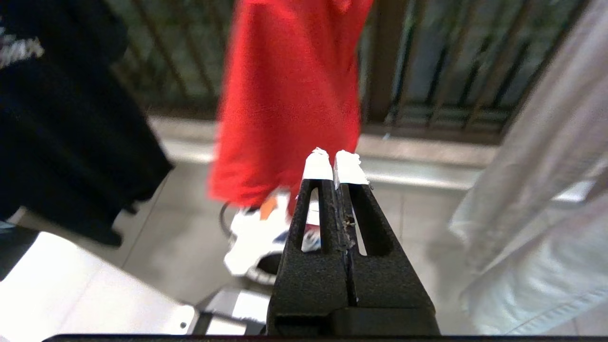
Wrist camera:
Can you measure pixel (123, 98) to pixel (441, 215) (centimeters)?
A straight line from pixel (123, 98) to pixel (441, 215) would be 116.7 cm long.
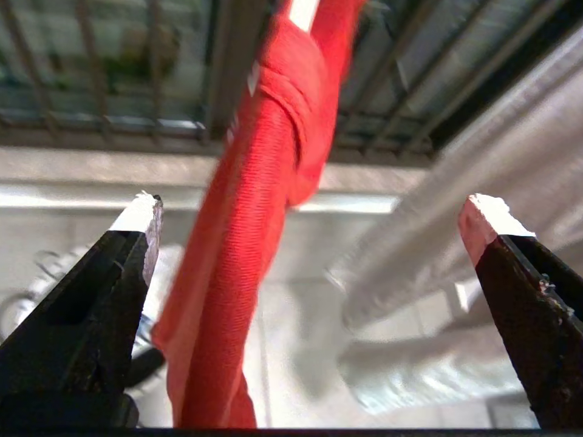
Can you measure pixel (141, 185) to pixel (305, 372) (centimeters)?
A straight line from pixel (141, 185) to pixel (305, 372) would be 73.2 cm long.
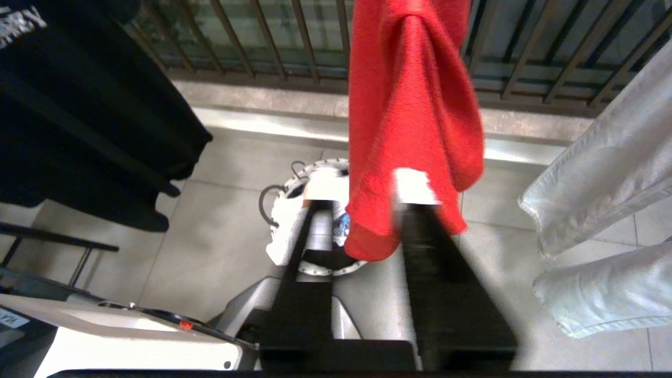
Can you measure pixel (124, 111) to pixel (556, 349) (centimeters)?
A straight line from pixel (124, 111) to pixel (556, 349) would be 135.6 cm long.
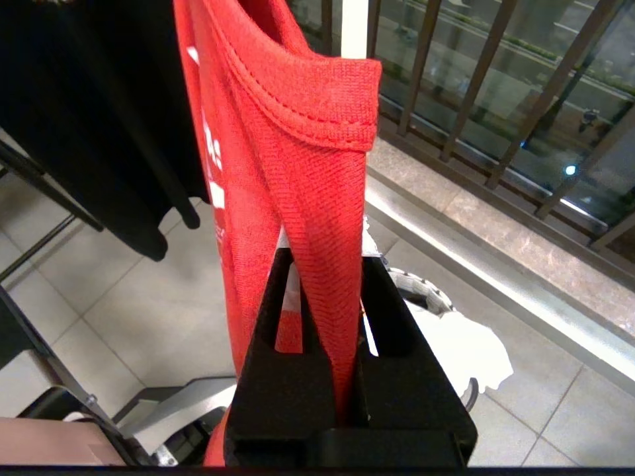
Can you measure pixel (126, 207) to pixel (100, 455) (centimeters)?
A straight line from pixel (126, 207) to pixel (100, 455) would be 31.8 cm long.
